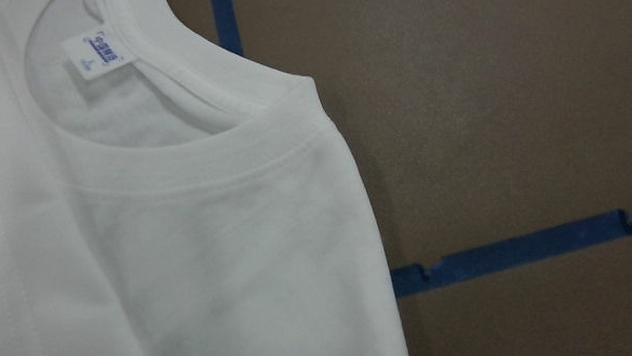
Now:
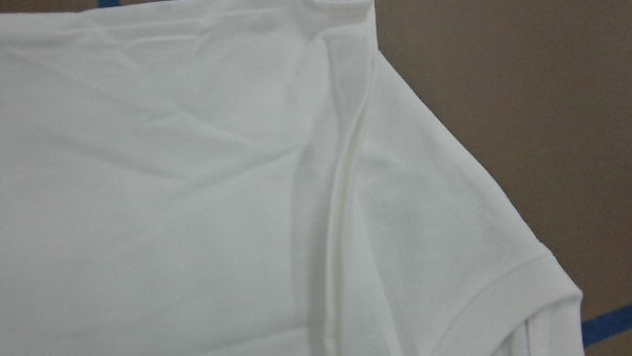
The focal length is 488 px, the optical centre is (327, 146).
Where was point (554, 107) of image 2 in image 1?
out of view
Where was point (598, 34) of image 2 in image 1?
out of view
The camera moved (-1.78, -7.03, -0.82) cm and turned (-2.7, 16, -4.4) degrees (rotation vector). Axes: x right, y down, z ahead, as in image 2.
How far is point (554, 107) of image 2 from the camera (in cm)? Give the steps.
Same point in image 1: out of view, so can't triangulate
Depth ≈ 28.3 cm
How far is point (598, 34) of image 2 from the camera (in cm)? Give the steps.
Same point in image 1: out of view, so can't triangulate
Depth ≈ 31.7 cm
